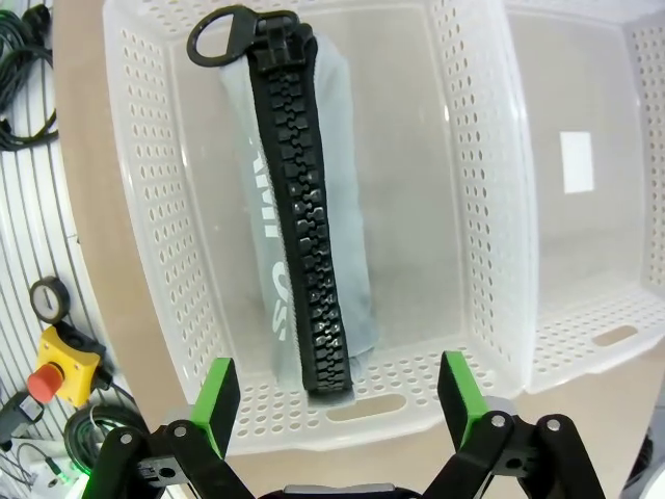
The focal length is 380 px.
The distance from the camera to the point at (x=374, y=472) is 318 mm.
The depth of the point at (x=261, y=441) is 219 mm.
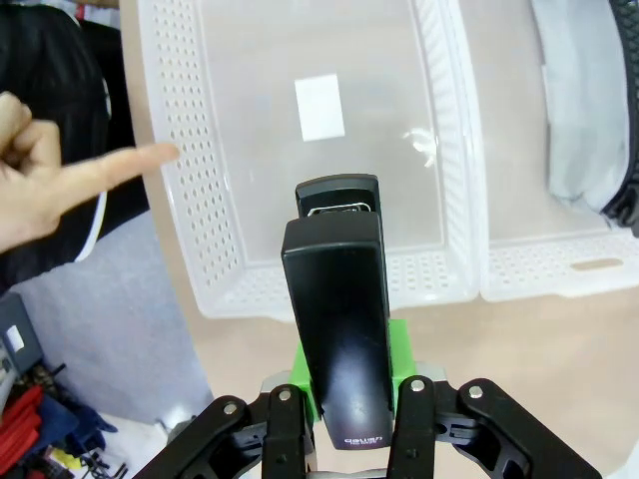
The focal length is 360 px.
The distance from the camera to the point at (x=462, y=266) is 248 mm.
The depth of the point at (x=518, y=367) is 324 mm.
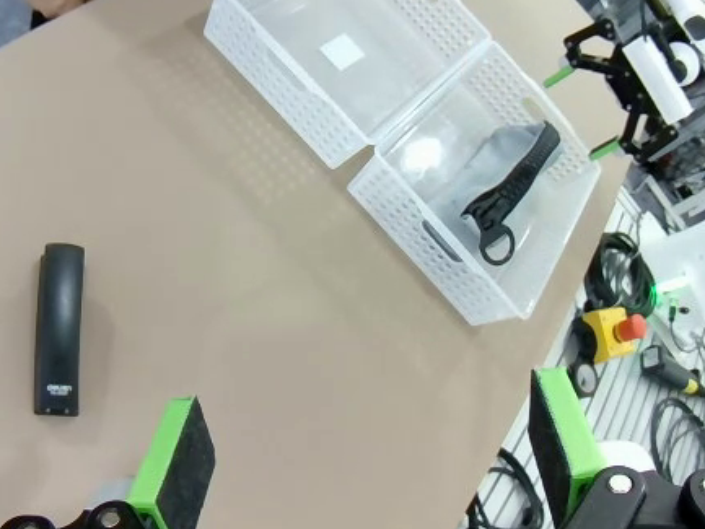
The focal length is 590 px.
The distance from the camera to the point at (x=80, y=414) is 384 mm.
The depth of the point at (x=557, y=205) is 691 mm.
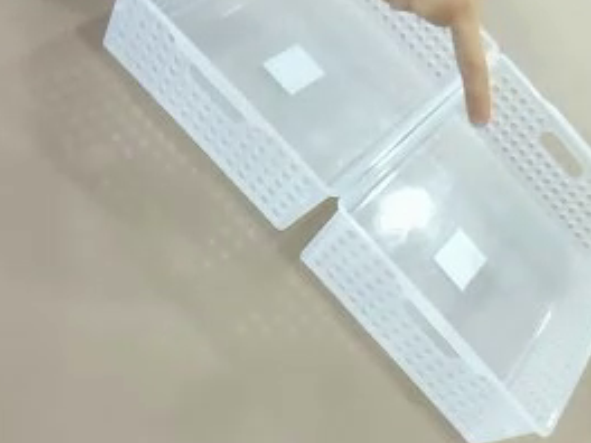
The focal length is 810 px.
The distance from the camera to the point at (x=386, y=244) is 625 mm.
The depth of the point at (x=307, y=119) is 647 mm.
